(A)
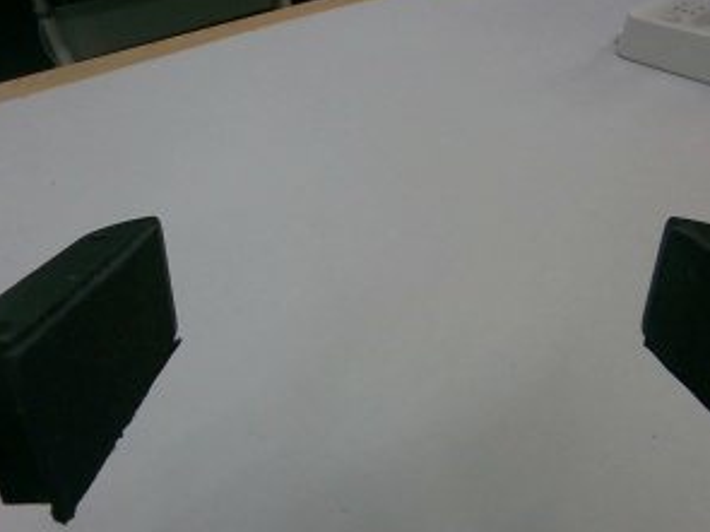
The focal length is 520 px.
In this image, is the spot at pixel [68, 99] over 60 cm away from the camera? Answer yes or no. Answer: No
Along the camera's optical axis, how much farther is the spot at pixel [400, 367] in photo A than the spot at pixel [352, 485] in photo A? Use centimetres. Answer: 3.3
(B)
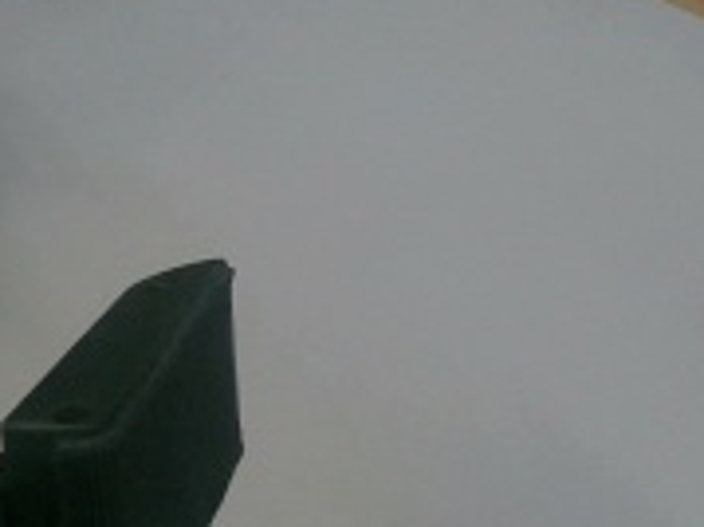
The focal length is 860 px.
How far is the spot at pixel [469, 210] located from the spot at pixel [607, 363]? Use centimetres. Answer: 10.3
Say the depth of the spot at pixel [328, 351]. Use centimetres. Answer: 33.7
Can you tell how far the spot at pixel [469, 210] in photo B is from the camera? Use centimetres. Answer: 38.7
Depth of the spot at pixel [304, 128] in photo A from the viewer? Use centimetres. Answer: 34.5
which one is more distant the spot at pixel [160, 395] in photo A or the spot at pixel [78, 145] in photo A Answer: spot at pixel [78, 145] in photo A
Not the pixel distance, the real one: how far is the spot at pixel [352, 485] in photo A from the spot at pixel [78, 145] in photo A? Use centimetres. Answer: 29.4
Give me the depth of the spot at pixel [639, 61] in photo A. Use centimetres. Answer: 39.0
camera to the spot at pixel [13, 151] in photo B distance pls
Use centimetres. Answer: 45.7
